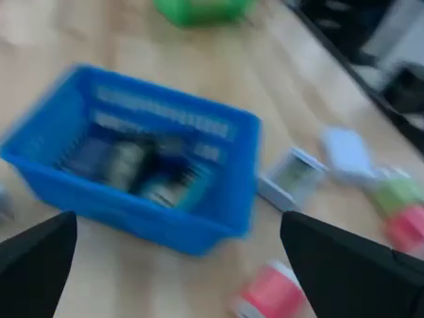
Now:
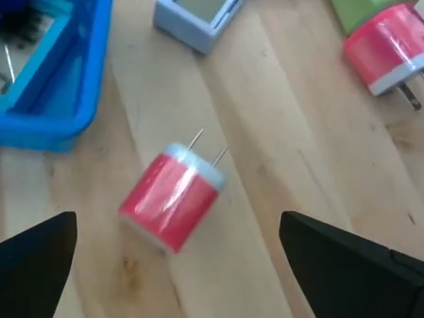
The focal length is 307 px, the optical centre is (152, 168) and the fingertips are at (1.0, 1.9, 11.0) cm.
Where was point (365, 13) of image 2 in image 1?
[397, 208]
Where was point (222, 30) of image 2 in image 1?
[300, 202]
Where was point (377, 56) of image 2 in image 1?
[408, 235]
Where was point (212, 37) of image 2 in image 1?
[294, 205]
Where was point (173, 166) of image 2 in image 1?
[279, 274]
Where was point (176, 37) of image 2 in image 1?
[270, 201]
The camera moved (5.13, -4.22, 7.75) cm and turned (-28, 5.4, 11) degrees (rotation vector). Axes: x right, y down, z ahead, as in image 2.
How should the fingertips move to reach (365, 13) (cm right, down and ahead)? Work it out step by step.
Match in image 1: (397, 208)
Lens distortion: small
Without the rotation = (397, 208) rotated by (28, -5.4, -11) degrees = (361, 8)
Disparity in y = 8 - 13 = -5 px, too small to triangulate
Depth by eye ≈ 15.9 cm
Right of the camera ≈ 11.2 cm
Down from the camera ≈ -8.2 cm
Offset = (right, down, depth) - fingertips = (11.2, -8.2, 15.9) - (1.0, 1.9, 11.0) = (10.2, -10.1, 4.9) cm
Between the fingers? no
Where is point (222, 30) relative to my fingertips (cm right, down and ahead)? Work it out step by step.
Match in image 1: (300, 202)
Lens distortion: small
Without the rotation = (300, 202) rotated by (28, -5.4, -11) degrees = (266, 20)
Disparity in x = 266 - 222 = 44 px
Pixels from centre = 266 - 152 = 114 px
Depth = (focal length * move right - pixels from centre * move ahead) / disparity = (307 * 5.13 - 114 * 7.75) / 44 = (1574.91 - 883.5) / 44 = 691.41 / 44 = 15.7 cm
Right of the camera = (x - centre x) * depth / focal length = (222 - 152) * 15.7 / 307 = 3.6 cm
Down from the camera = (y - centre y) * depth / focal length = (30 - 168) * 15.7 / 307 = -7.1 cm
Offset = (right, down, depth) - fingertips = (3.6, -7.1, 15.7) - (1.0, 1.9, 11.0) = (2.6, -9.0, 4.7) cm
Between the fingers? no
